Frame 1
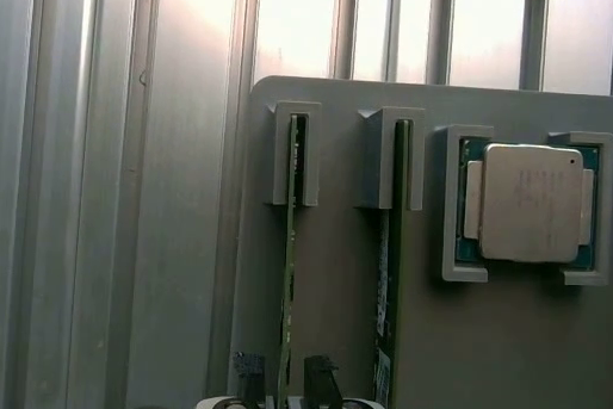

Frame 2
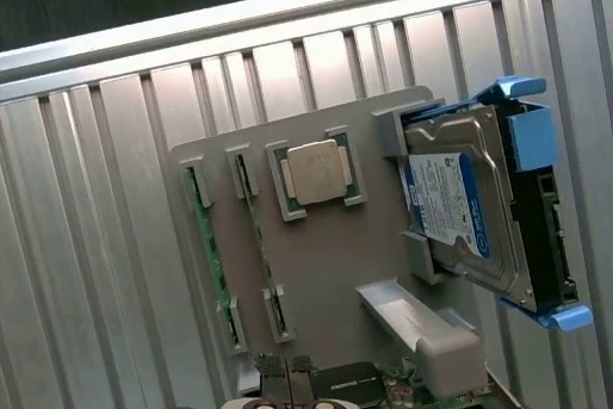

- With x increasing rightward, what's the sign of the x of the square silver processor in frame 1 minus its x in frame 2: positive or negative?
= positive
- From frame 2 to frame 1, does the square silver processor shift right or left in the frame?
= right
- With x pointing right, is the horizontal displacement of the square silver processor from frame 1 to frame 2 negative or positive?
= negative
